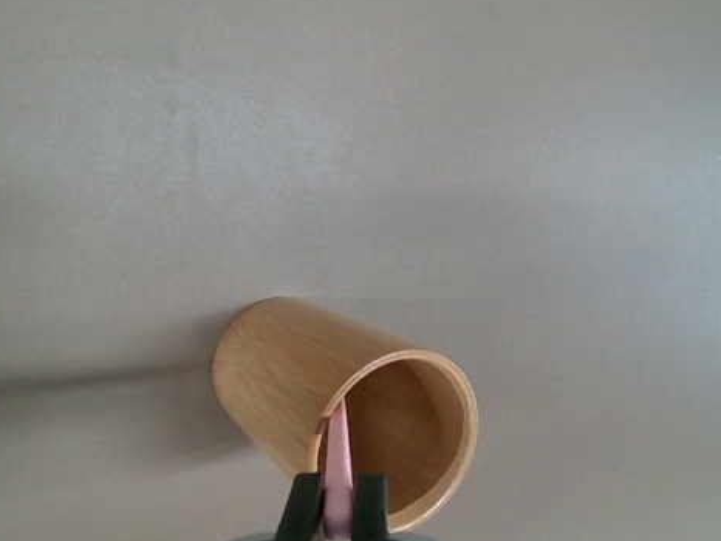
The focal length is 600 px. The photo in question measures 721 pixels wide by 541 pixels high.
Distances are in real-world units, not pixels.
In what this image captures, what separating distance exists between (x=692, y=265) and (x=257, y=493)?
420 millimetres

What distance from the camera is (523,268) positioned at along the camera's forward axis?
0.43 meters

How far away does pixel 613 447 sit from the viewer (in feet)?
1.68

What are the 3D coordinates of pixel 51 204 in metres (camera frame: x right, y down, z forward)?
(-0.142, -0.030, 0.279)

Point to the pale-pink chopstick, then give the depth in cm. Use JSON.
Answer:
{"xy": [342, 459], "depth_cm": 17.7}

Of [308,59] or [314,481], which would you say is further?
[308,59]

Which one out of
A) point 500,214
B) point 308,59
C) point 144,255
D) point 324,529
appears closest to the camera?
point 324,529

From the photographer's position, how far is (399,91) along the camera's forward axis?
1.168 feet

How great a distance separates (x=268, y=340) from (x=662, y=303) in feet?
1.25

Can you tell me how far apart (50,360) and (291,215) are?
0.462ft

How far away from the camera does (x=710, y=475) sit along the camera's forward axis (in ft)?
1.97

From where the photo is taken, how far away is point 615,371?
49.6cm

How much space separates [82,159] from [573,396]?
0.39 meters

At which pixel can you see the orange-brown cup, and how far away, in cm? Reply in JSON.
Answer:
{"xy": [293, 370], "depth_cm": 25.7}

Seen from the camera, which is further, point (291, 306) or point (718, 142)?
point (718, 142)

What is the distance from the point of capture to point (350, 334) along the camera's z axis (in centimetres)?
26.6

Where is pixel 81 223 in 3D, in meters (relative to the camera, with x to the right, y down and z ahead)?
(-0.131, -0.022, 0.286)

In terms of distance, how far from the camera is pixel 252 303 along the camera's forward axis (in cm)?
33.3

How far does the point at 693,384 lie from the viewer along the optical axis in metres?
0.56
